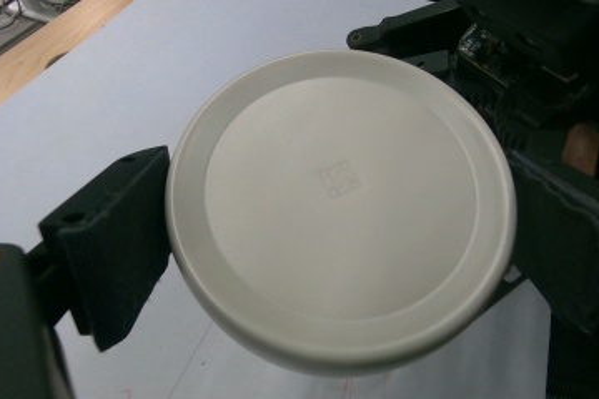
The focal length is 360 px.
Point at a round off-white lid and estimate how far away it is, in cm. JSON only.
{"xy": [338, 203], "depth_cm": 8.3}
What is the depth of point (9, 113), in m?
0.341
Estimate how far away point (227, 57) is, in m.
0.382
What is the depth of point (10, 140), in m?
0.323
